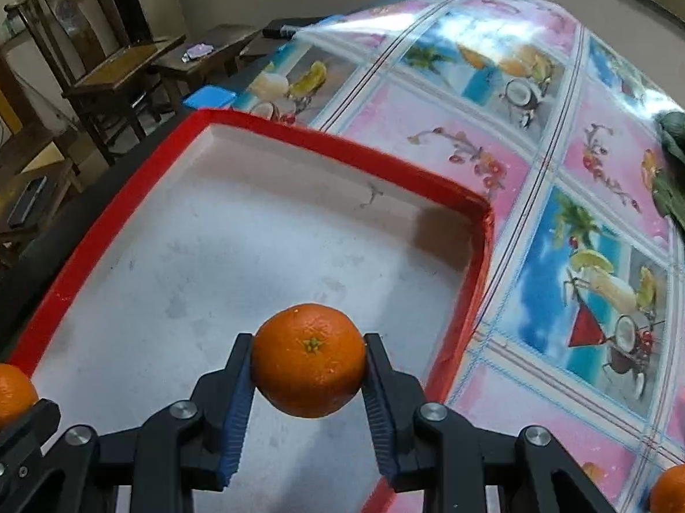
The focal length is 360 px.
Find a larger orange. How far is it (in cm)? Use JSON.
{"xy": [308, 350], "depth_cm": 9.5}
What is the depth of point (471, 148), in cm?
20.8
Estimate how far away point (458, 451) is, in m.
0.061
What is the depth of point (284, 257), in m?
0.186
